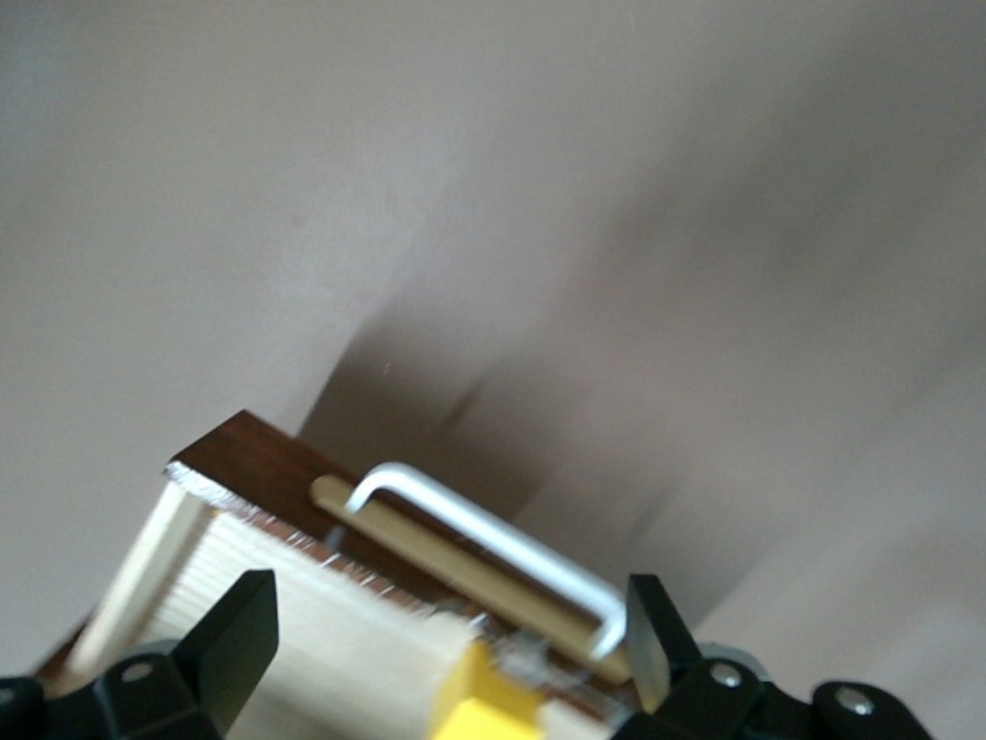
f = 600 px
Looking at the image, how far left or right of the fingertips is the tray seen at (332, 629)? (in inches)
Left: 3.5 inches
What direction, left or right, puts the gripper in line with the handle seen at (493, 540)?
Right
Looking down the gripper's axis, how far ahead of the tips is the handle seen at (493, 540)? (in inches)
5.3 inches
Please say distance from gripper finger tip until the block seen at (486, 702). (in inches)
7.6 inches
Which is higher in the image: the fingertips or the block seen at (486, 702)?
The fingertips
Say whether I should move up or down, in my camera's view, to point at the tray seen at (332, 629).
Down
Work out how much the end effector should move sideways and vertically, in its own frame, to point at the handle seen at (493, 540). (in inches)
Right: 0.4 inches / down: 1.6 inches
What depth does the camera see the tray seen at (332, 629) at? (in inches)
14.4 inches
